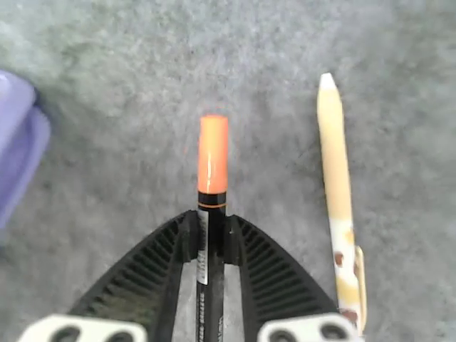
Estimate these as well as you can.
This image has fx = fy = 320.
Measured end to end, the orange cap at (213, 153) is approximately 0.029 meters.
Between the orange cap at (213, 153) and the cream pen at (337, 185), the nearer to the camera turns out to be the orange cap.
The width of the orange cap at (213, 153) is 0.011 meters.
